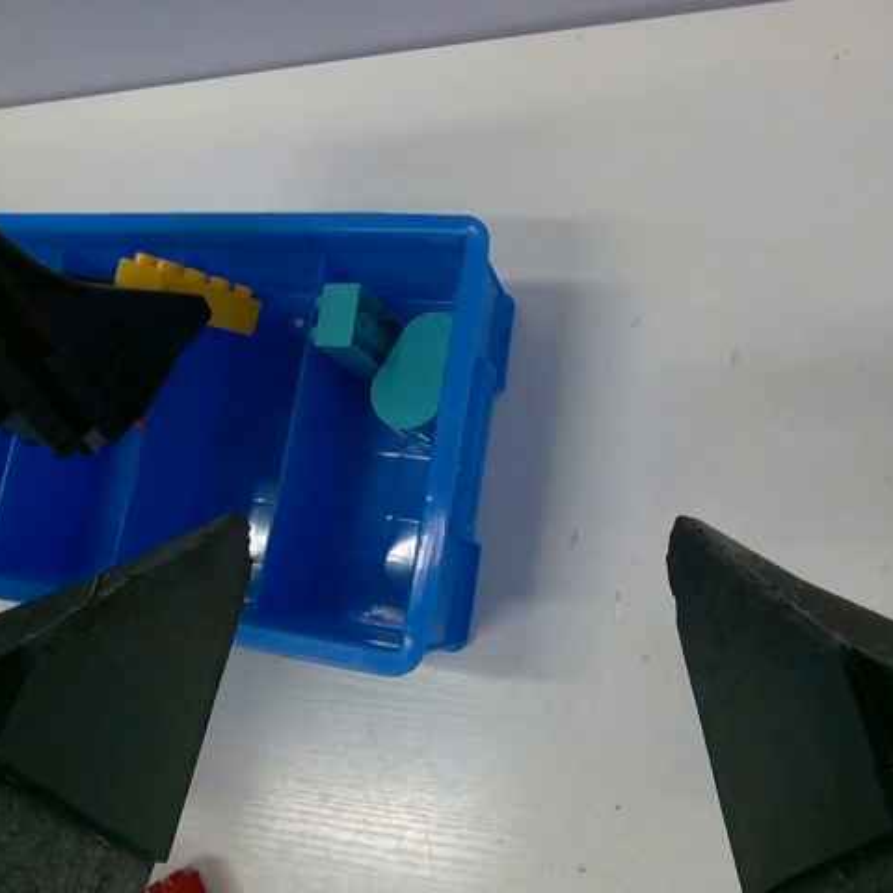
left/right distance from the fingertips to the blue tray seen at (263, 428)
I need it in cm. 12.1 cm to the left
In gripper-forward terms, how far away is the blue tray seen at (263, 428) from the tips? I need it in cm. around 19.2 cm
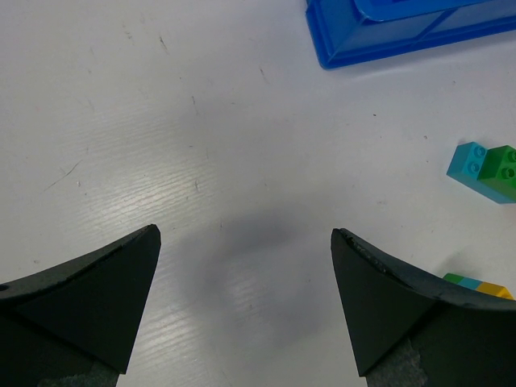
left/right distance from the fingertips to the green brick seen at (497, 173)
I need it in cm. 20.5 cm to the right
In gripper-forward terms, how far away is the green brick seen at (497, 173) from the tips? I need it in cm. around 10.1 cm
